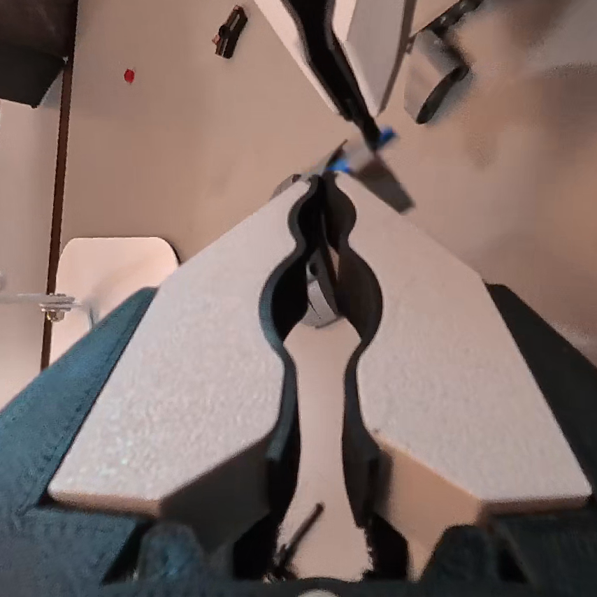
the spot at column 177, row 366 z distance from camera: 8 centimeters
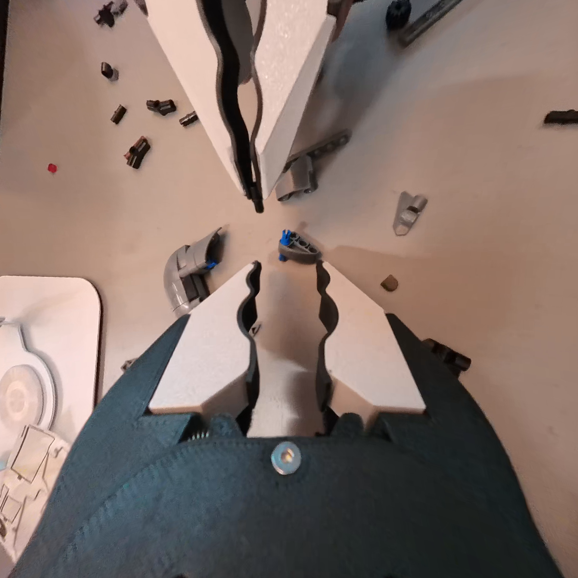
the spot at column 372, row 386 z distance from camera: 7 centimeters
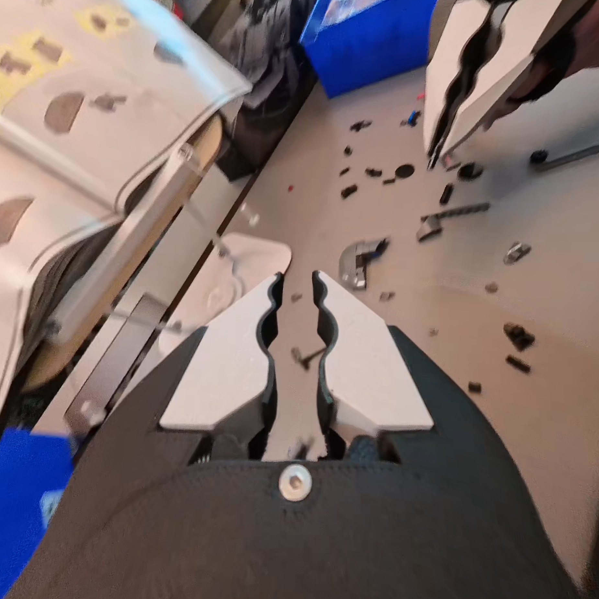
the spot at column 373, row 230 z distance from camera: 33 centimeters
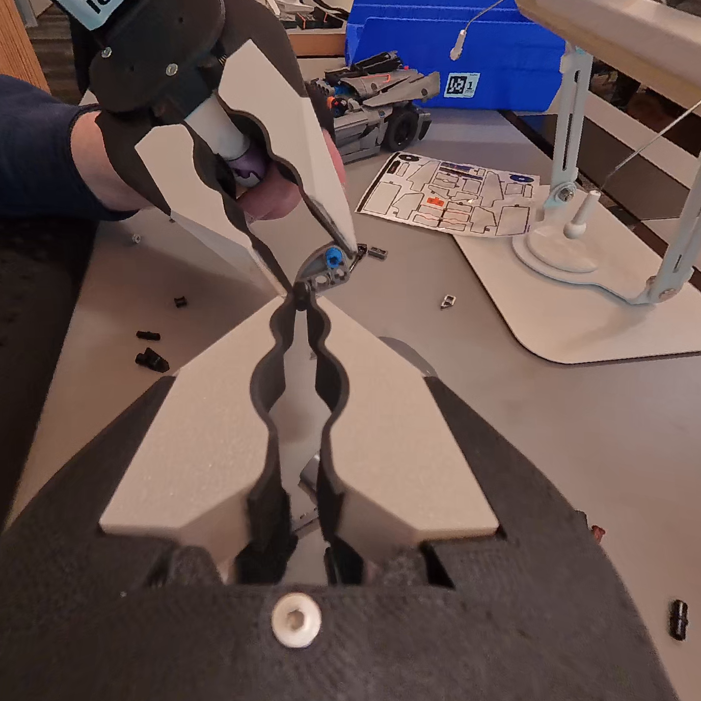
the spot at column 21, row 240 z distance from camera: 30 centimeters
